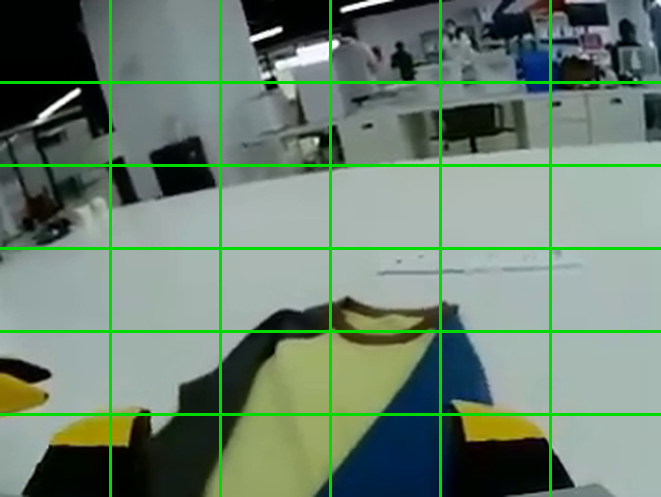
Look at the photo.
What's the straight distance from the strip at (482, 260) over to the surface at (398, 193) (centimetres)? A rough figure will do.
36 cm
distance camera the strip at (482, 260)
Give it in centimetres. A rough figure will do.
51 cm
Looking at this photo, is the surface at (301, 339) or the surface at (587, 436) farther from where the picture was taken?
the surface at (301, 339)
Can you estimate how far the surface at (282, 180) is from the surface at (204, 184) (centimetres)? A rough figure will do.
180 cm
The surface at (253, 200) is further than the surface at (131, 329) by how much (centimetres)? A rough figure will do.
52 cm
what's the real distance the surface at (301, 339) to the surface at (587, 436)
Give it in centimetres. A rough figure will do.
31 cm
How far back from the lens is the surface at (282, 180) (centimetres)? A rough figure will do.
120 cm
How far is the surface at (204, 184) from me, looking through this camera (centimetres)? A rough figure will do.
280 cm
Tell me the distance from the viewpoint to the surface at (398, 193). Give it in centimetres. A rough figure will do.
85 cm
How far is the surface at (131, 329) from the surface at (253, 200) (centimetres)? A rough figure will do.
59 cm
